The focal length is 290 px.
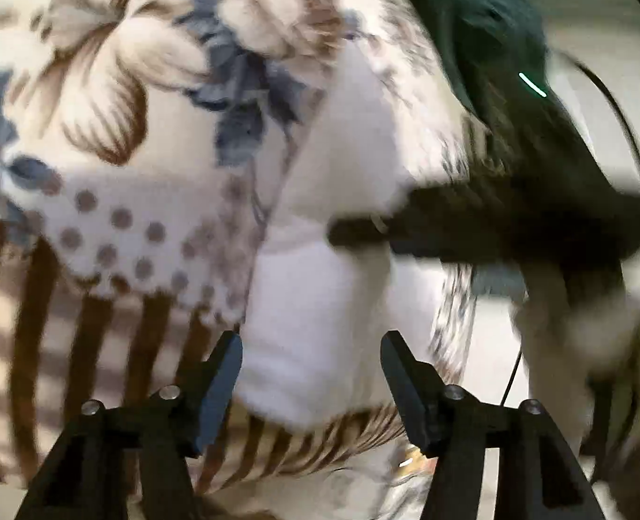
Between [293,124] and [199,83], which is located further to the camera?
[293,124]

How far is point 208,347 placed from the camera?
0.158 metres

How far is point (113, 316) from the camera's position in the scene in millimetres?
116

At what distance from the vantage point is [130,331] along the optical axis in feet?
0.403

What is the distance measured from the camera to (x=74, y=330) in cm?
9.9

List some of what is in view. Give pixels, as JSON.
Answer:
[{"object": "pants", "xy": [322, 307]}, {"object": "dark green cloth", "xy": [472, 11]}, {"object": "cable", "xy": [637, 152]}]

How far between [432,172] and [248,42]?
0.365 m

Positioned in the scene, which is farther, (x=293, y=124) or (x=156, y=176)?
(x=293, y=124)

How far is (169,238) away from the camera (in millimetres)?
141

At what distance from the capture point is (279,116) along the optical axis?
19.3 cm

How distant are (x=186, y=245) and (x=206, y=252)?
1.4 cm

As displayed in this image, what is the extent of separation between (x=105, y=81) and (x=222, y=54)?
0.277 ft

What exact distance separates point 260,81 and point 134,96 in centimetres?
9.6

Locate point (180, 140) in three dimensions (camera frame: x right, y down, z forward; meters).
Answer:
(-0.079, -0.068, 0.140)

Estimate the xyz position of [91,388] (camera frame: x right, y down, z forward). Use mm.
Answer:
(-117, 67, 102)

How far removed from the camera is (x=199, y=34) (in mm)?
134

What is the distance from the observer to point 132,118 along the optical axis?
11.5 cm

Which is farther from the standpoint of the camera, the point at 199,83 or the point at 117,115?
the point at 199,83
